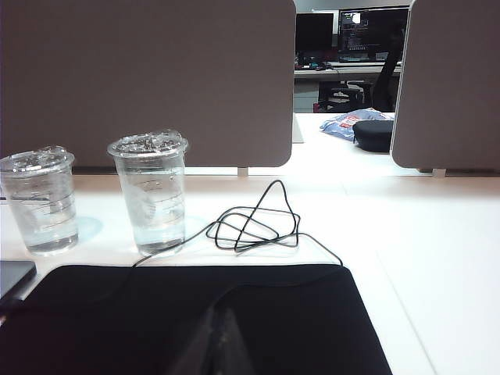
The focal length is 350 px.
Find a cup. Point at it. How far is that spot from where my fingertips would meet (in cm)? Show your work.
Where the fingertips would meet: pixel (221, 324), depth ≈ 9.6 cm
Cup: pixel (37, 181), depth ≈ 42.9 cm
Ahead = object depth − fingertip depth = 42.9 − 9.6 = 33.3 cm
Right of the fingertips ≈ -25.2 cm
Down from the fingertips ≈ -4.3 cm
Distance = √(ahead² + right² + down²) = √(33.3² + (-25.2)² + (-4.3)²) = 42.0 cm
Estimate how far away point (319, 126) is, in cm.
120.3
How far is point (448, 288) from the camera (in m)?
0.401
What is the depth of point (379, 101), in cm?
313.8
